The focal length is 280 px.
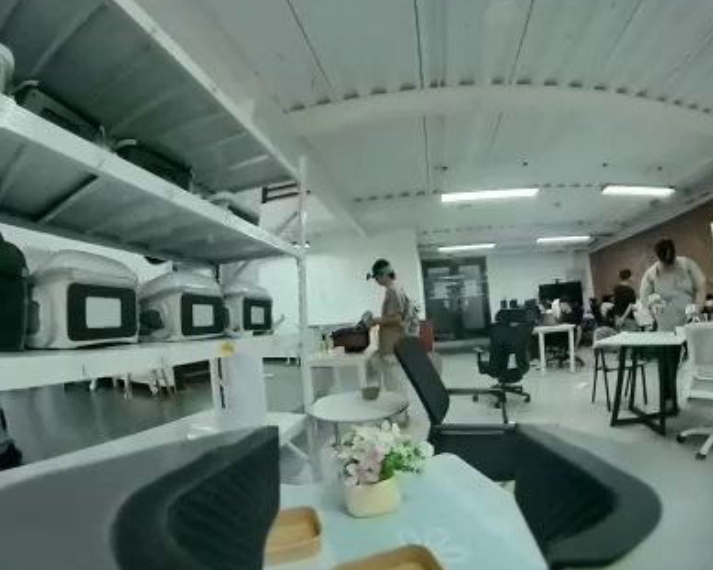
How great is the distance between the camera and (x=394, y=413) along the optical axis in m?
1.108

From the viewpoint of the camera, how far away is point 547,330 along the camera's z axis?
3.417m

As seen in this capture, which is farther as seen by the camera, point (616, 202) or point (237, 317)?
point (616, 202)

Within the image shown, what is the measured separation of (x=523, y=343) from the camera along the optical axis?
2.482 m

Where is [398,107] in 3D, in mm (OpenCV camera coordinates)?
(297, -1411, 1960)

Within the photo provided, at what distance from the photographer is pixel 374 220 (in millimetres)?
4686

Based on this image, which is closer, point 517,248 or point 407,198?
point 407,198

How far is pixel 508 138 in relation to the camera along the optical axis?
7.944 feet

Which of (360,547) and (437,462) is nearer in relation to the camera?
(360,547)

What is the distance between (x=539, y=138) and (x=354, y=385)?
132.86 inches

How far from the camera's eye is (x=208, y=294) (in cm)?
99.8

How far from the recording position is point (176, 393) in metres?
2.997

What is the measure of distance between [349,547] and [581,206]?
555.6cm

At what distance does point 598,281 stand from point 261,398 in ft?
21.445

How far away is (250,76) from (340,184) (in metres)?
1.975

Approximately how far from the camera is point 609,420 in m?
1.633

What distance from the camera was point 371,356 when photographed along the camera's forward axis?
242.2 centimetres

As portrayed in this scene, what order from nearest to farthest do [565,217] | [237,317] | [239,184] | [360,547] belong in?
[360,547] → [237,317] → [239,184] → [565,217]

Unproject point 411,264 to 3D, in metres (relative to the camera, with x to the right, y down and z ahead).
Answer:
(0.969, -0.364, 4.818)

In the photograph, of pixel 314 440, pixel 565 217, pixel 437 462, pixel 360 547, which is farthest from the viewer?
pixel 565 217

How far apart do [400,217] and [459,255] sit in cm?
139.6

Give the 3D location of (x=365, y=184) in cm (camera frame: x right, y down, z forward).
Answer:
(10.3, -134.8, 358.7)

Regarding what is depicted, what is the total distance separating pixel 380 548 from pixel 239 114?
1321 millimetres
